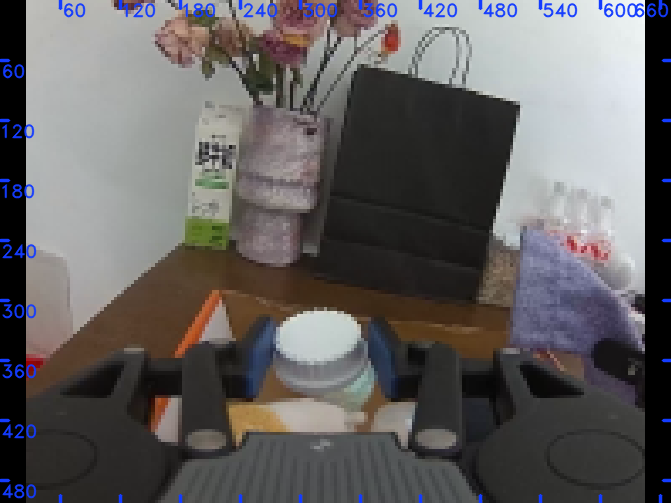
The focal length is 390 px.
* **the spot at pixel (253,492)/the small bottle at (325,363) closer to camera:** spot at pixel (253,492)
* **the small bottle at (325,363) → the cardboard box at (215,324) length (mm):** 235
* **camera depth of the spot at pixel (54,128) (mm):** 676
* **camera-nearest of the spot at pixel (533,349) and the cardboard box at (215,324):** spot at pixel (533,349)
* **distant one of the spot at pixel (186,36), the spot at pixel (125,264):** spot at pixel (125,264)
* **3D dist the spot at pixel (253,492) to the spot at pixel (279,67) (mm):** 545
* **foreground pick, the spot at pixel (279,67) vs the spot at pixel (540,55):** spot at pixel (279,67)
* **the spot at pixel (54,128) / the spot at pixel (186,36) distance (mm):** 519
